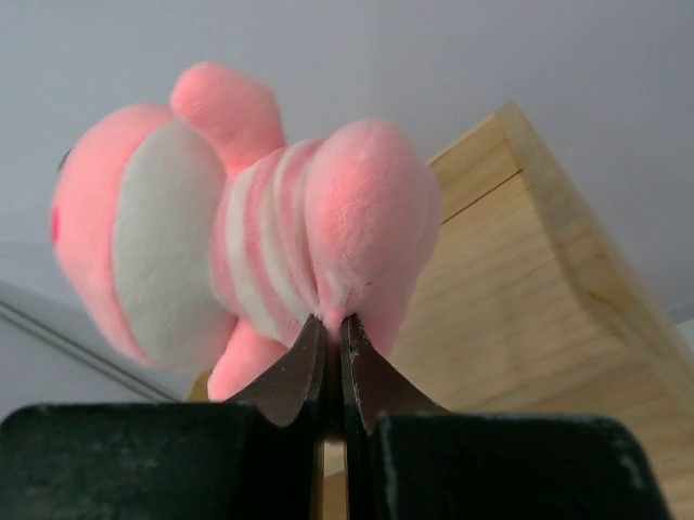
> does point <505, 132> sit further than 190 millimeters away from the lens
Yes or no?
yes
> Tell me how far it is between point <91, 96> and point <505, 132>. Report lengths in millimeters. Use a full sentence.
The direct distance between point <91, 96> and point <505, 132> works out to 491 millimeters.
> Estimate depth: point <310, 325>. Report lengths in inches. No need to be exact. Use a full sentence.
The depth of point <310, 325> is 5 inches.
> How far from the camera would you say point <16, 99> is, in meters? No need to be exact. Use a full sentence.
Relative to the camera, point <16, 99> sits at a depth of 0.53 meters.
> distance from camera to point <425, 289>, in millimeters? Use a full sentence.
From where the picture was taken, point <425, 289> is about 338 millimeters away.
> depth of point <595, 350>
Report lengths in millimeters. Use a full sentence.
Measured from the camera, point <595, 350> is 202 millimeters away.
